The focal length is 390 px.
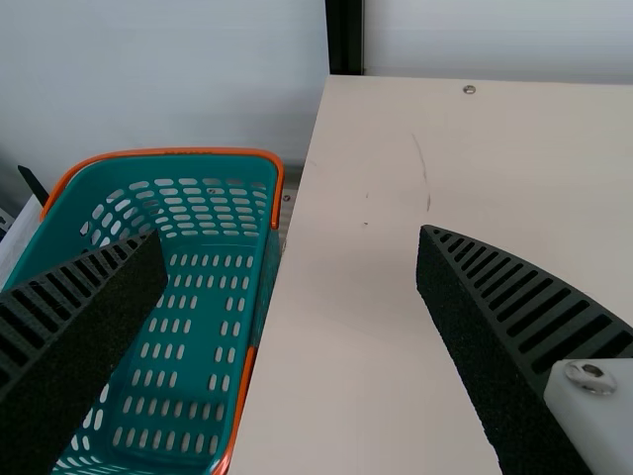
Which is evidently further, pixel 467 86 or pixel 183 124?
pixel 183 124

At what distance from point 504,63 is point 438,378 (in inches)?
16.37

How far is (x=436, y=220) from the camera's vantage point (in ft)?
1.257

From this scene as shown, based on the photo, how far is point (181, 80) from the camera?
0.570 meters

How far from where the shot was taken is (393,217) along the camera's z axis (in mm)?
388

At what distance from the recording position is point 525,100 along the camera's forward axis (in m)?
0.452

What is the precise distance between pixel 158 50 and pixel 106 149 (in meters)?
0.273

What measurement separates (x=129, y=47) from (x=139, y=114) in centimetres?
12.1

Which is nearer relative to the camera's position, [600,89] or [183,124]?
[600,89]

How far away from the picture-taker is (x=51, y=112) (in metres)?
0.653

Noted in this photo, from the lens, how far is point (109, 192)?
18.56 inches

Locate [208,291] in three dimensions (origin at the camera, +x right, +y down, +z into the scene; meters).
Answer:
(-0.146, 0.081, 0.520)

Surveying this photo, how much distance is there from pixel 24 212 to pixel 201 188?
0.345 metres

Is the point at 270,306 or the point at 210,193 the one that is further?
the point at 210,193

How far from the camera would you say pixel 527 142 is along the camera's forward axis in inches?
16.56

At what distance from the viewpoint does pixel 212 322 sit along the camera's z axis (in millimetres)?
496

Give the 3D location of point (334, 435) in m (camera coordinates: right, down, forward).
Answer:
(0.014, 0.154, 0.289)
